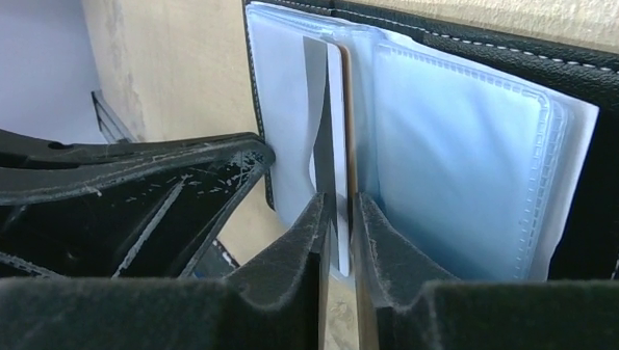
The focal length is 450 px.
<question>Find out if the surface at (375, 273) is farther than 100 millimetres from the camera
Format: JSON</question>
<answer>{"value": false}</answer>
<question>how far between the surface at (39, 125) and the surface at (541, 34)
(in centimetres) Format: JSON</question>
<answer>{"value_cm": 74.5}</answer>
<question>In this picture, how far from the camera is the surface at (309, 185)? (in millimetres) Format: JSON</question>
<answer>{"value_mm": 174}</answer>
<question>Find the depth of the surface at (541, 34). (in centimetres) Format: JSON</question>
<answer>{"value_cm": 8.7}</answer>
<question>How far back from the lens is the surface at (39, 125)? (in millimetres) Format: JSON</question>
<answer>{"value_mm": 686}</answer>
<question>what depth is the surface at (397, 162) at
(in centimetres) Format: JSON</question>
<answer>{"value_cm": 12.9}</answer>
